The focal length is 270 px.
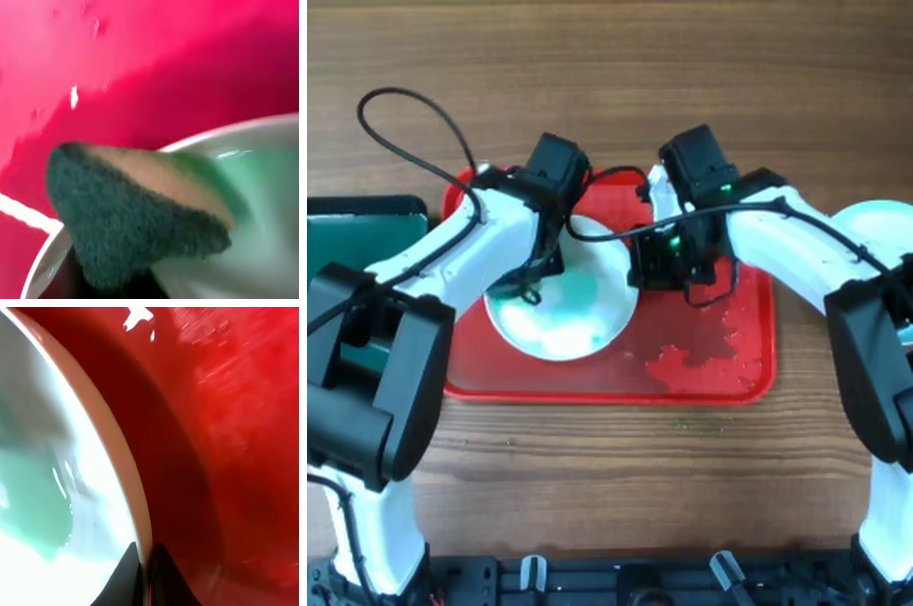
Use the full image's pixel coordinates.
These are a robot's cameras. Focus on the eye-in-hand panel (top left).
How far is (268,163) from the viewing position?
0.285 ft

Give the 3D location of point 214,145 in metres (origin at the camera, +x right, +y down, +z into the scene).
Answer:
(0.019, -0.001, 0.086)

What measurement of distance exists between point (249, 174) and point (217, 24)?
0.152ft

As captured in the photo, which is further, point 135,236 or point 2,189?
point 2,189

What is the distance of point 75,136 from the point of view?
0.09 metres

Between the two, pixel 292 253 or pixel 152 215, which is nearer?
pixel 152 215

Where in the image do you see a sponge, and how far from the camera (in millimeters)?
(131,220), 65 millimeters

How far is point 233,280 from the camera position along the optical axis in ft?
0.32

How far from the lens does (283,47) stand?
0.09 m

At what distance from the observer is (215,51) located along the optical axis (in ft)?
0.28

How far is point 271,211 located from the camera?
9.1 cm

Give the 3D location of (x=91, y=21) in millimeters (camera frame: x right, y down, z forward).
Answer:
(-19, -42, 86)

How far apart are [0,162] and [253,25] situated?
3.88 inches

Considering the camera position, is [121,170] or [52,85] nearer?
[121,170]

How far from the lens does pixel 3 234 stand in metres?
0.10

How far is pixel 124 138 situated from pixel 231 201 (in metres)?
0.04

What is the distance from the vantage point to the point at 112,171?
65mm
